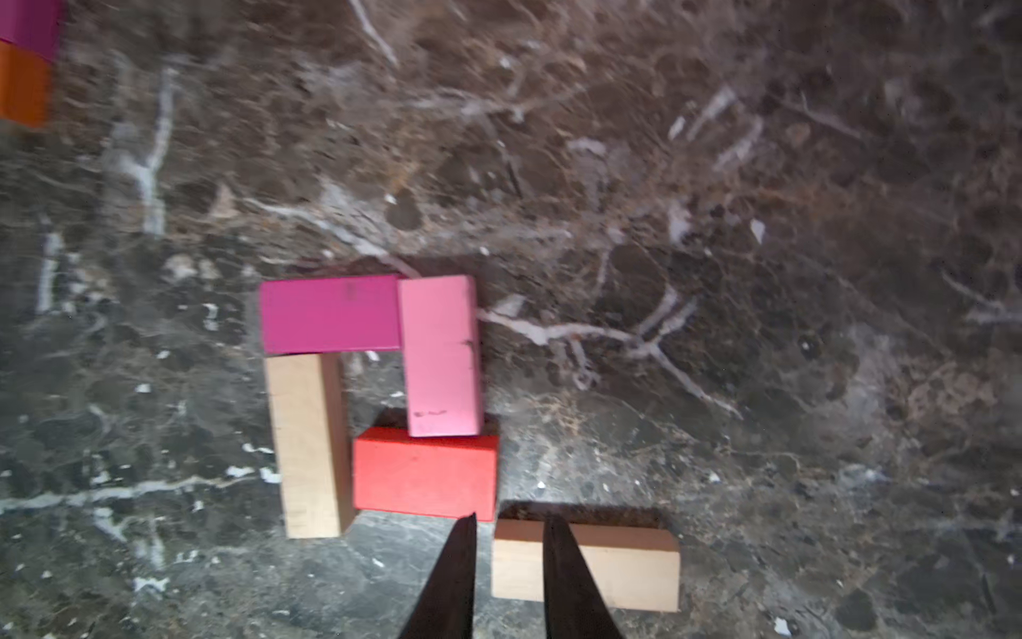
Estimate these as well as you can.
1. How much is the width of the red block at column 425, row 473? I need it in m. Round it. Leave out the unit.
0.03
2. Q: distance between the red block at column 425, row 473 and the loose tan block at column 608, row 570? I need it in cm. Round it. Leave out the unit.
8
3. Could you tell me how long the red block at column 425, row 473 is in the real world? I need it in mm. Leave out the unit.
61
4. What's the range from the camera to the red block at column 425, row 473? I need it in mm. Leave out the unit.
149
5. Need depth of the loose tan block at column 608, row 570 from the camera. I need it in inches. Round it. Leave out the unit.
6
